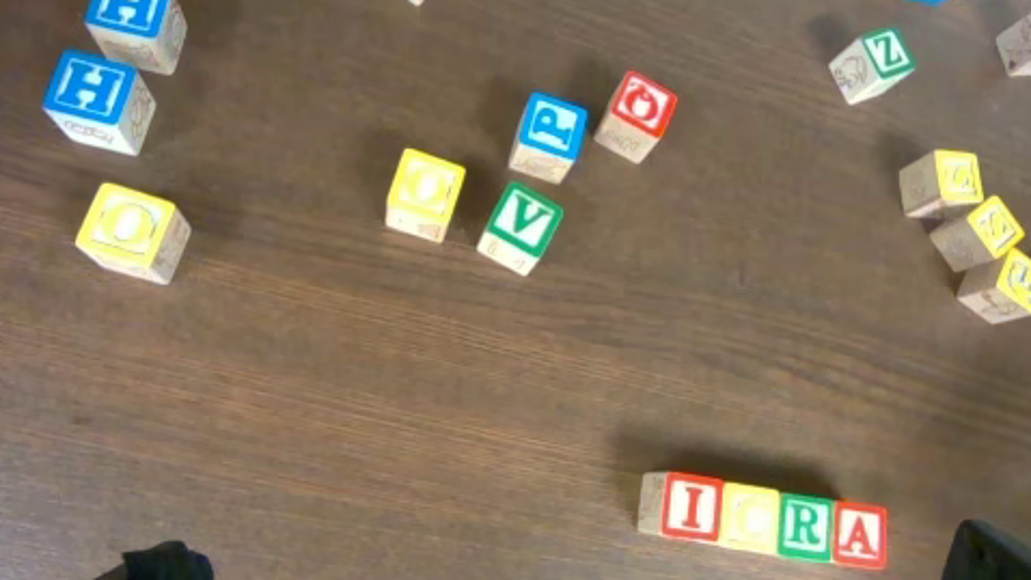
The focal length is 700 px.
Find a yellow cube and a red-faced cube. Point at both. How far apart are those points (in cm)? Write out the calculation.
Yellow cube: at (428, 182), depth ≈ 32.9 cm
Red-faced cube: at (633, 126), depth ≈ 36.3 cm
Gap across the image ≈ 10.6 cm
Depth gap = 36.3 − 32.9 = 3.4 cm
Distance = √(gap across the image² + depth gap²) = √(10.6² + 3.4²) = 11.1 cm
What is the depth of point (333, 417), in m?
0.326
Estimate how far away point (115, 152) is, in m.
0.325
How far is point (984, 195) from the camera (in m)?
0.454
